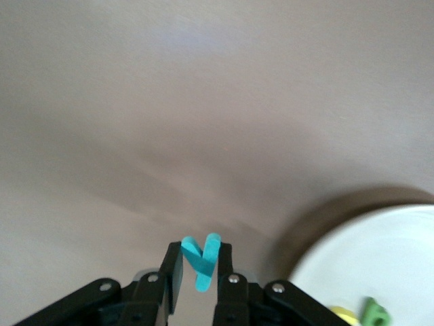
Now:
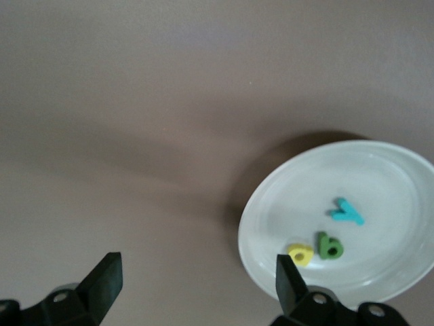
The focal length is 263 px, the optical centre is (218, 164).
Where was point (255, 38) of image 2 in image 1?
[362, 73]
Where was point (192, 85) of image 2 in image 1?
[276, 109]
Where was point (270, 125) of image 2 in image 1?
[350, 173]
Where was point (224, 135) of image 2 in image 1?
[296, 174]
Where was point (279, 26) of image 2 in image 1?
[391, 67]
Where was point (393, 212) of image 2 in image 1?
out of view
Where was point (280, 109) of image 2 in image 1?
[365, 156]
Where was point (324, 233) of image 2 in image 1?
[372, 301]
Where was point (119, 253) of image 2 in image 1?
on the gripper
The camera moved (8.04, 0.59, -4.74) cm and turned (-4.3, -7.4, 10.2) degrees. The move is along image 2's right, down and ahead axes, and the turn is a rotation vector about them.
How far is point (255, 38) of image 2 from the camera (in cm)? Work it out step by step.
Same point in image 1: (362, 73)
Lens distortion: small
Corrected for the turn = (362, 73) rotated by (4.3, 7.4, -10.2) degrees = (393, 11)
Parallax in x = 393 - 255 = 138 px
Pixels from centre = 393 - 218 = 175 px
Depth = (focal length * move right - pixels from centre * move ahead) / parallax = (263 * 8.04 - 175 * (-4.74)) / 138 = (2114.52 - (-829.5)) / 138 = 2944.02 / 138 = 21.3 cm
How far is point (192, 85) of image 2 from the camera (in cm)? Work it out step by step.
Same point in image 1: (276, 109)
Lens distortion: small
Corrected for the turn = (276, 109) rotated by (4.3, 7.4, -10.2) degrees = (301, 73)
Parallax in x = 301 - 192 = 109 px
Pixels from centre = 301 - 218 = 83 px
Depth = (focal length * move right - pixels from centre * move ahead) / parallax = (263 * 8.04 - 83 * (-4.74)) / 109 = (2114.52 - (-393.42)) / 109 = 2507.94 / 109 = 23.0 cm
